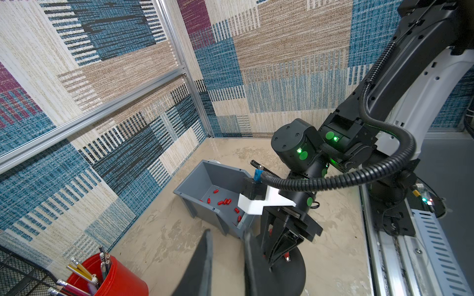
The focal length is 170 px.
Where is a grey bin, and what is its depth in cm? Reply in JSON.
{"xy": [211, 176], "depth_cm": 64.9}
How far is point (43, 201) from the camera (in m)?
0.450
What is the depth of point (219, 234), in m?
0.499
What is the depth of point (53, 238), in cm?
46.7
